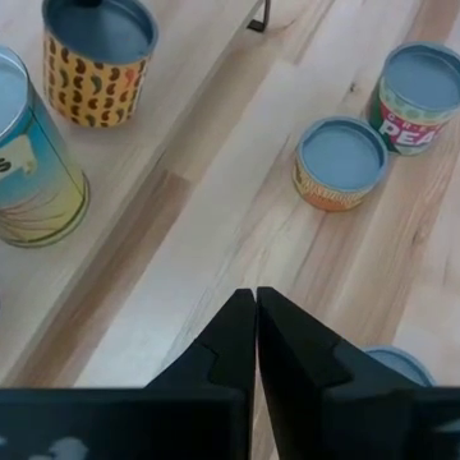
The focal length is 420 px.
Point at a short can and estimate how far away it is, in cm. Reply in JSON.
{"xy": [426, 83], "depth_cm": 30.2}
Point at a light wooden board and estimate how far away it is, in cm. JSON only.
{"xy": [37, 274], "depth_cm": 25.2}
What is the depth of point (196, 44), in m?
0.324
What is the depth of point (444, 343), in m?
0.282
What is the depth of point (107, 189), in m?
0.274
